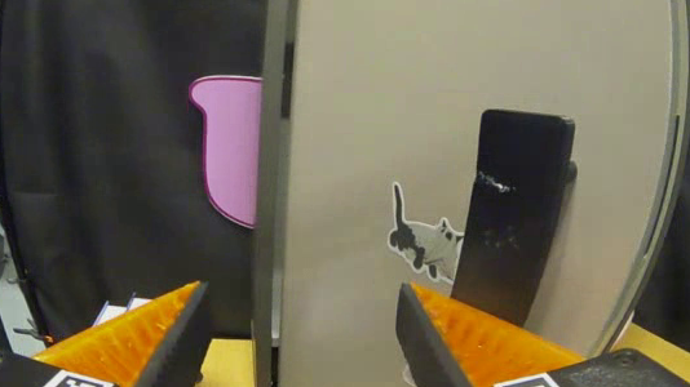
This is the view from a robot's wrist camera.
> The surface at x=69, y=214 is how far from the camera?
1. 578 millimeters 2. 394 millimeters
1.
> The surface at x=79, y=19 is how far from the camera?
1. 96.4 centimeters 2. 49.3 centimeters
2.
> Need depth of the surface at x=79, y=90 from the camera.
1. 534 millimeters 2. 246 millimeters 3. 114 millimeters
1.
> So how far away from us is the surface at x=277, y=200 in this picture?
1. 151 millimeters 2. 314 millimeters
2.
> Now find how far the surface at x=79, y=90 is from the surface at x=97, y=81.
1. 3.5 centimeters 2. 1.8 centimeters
1.
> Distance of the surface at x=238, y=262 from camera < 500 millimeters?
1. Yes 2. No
2.
